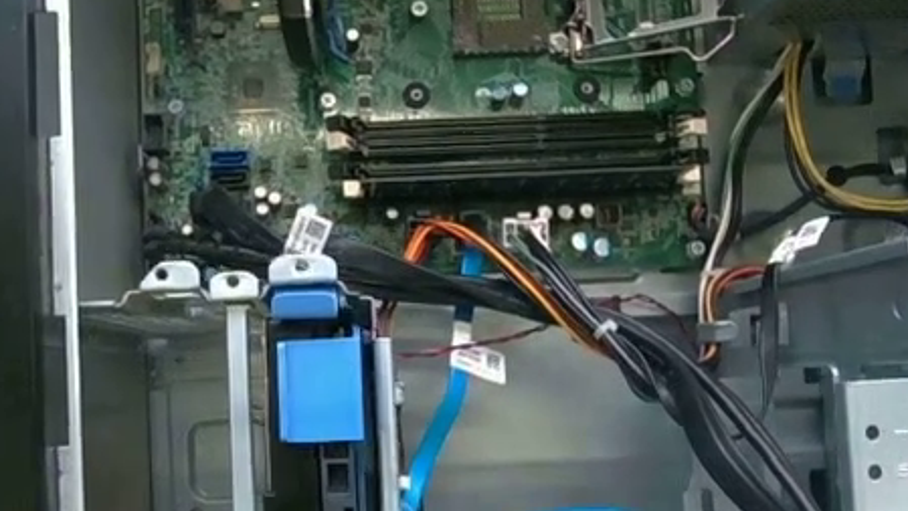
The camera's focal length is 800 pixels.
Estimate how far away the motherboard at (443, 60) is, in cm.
35.0
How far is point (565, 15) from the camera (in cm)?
35.2
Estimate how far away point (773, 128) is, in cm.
35.8
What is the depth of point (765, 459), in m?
0.253
